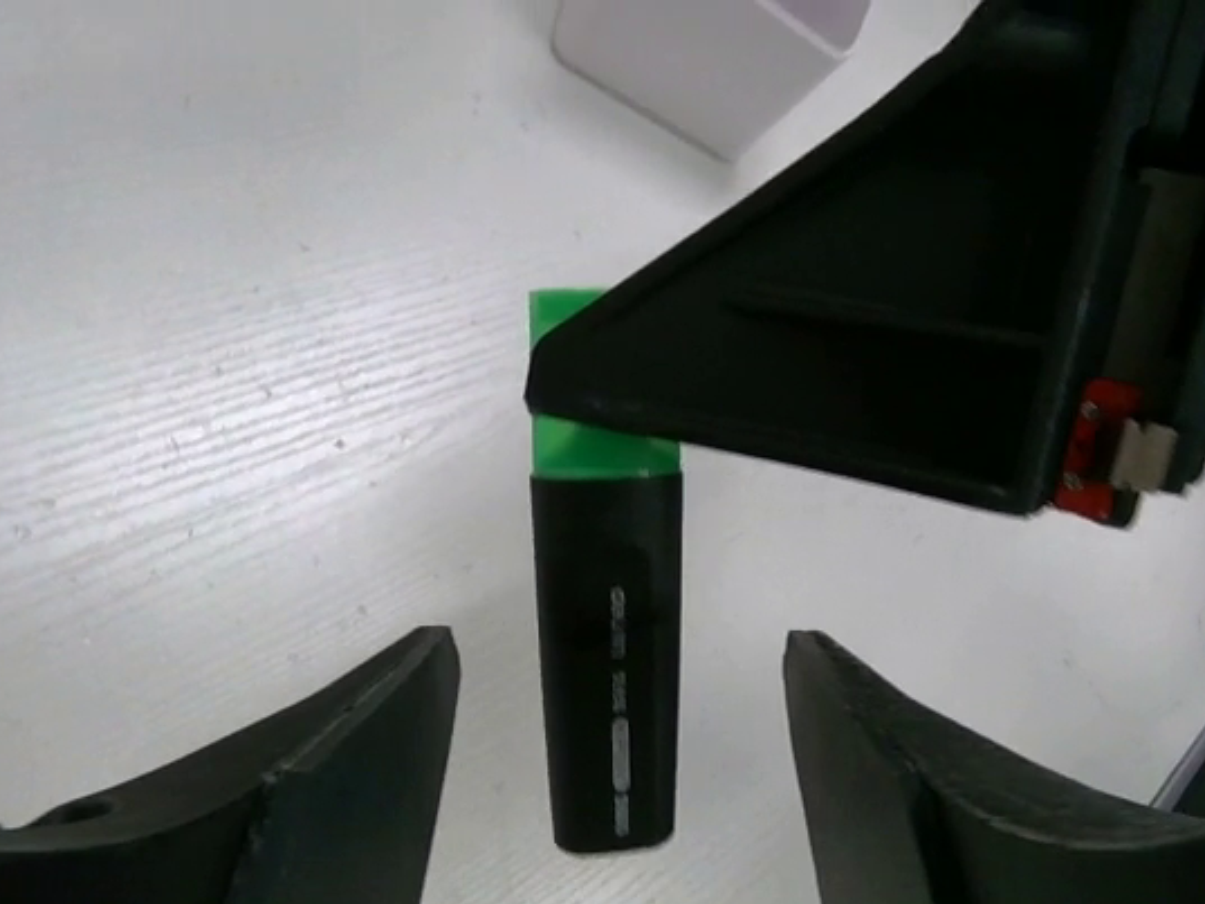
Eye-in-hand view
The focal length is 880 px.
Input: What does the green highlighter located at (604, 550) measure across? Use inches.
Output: approx. 1.0 in
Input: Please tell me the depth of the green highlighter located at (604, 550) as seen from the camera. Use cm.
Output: approx. 15.0 cm
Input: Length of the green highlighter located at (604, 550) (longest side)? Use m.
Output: approx. 0.080 m
